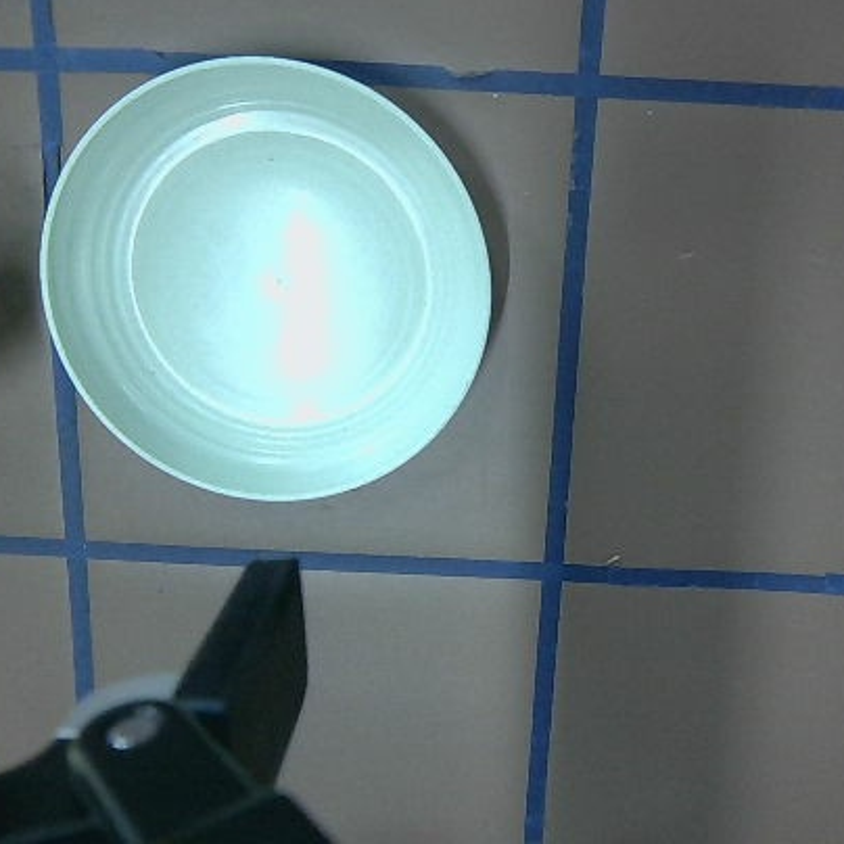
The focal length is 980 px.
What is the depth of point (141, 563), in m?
0.49
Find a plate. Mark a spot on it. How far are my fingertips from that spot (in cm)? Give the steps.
Where the fingertips would meet: pixel (594, 576), depth ~ 15.9 cm
Plate: pixel (264, 260), depth ~ 44.3 cm
Forward = object depth - fingertip depth = 44.3 - 15.9 = 28.4 cm
Right of the fingertips ~ -12.9 cm
Down from the fingertips ~ -7.5 cm
Distance = sqrt(forward**2 + right**2 + down**2) = sqrt(28.4**2 + (-12.9)**2 + (-7.5)**2) = 32.1 cm
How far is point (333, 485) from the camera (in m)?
0.45
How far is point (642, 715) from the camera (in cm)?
51.0
